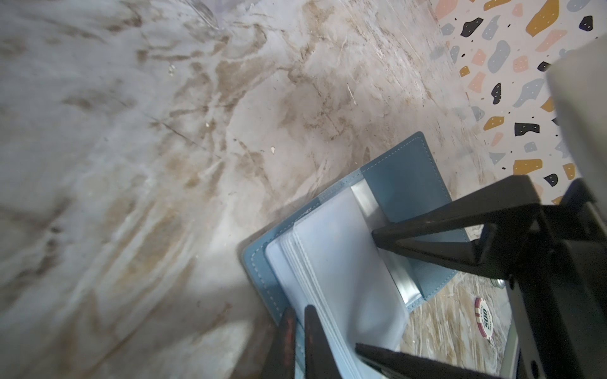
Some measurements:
left or right for the poker chip seen at <481, 309>
a: left
b: right
Answer:
b: right
How far does the hand need to go straight ahead to be even with the poker chip seen at <481, 309>?
a: 0.07 meters
b: 0.05 meters
c: 0.10 meters
Answer:
c: 0.10 meters
